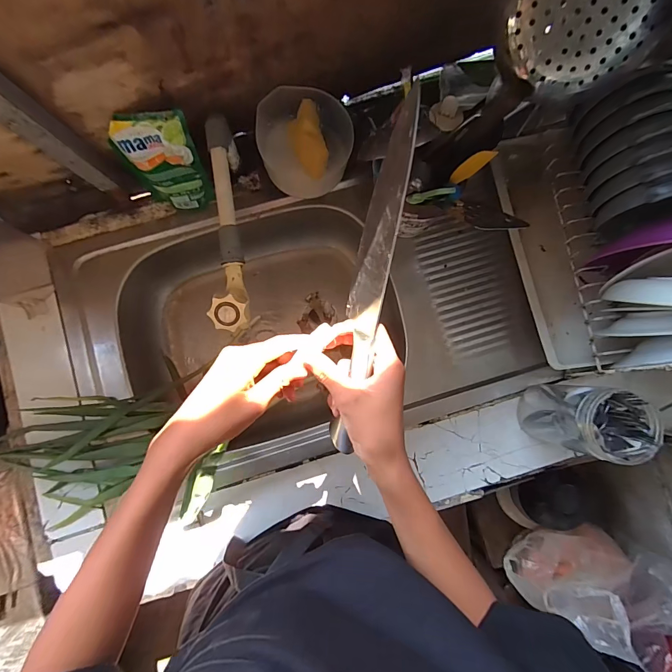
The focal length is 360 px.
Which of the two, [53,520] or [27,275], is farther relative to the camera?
[27,275]

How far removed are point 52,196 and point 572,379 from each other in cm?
95.0

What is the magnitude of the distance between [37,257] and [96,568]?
616 millimetres

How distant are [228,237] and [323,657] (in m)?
0.456

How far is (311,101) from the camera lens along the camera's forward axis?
0.559 meters

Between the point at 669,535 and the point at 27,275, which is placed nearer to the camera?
the point at 27,275

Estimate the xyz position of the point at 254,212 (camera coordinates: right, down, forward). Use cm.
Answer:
(-14.2, -21.8, 64.1)

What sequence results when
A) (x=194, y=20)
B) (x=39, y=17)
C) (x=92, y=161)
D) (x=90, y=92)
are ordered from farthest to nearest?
(x=92, y=161) → (x=90, y=92) → (x=194, y=20) → (x=39, y=17)

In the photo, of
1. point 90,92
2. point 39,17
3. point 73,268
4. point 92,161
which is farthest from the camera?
point 73,268

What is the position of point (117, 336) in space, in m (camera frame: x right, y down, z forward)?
(-0.372, 0.001, 0.621)

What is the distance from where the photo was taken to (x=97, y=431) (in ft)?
1.879

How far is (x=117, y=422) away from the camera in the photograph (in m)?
0.574

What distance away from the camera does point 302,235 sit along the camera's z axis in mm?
837

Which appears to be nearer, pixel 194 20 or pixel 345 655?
pixel 345 655

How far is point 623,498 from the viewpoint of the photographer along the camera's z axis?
36.35 inches

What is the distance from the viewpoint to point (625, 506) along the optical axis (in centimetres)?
92.4

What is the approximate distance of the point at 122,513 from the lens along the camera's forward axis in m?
0.299

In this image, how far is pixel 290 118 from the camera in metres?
0.589

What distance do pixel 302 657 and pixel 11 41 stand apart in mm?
599

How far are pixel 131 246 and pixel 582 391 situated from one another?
2.444 ft

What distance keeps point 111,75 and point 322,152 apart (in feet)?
0.911

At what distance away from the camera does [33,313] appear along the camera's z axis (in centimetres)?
60.4

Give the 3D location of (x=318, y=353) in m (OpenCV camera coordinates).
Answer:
(-0.017, 0.016, 0.343)
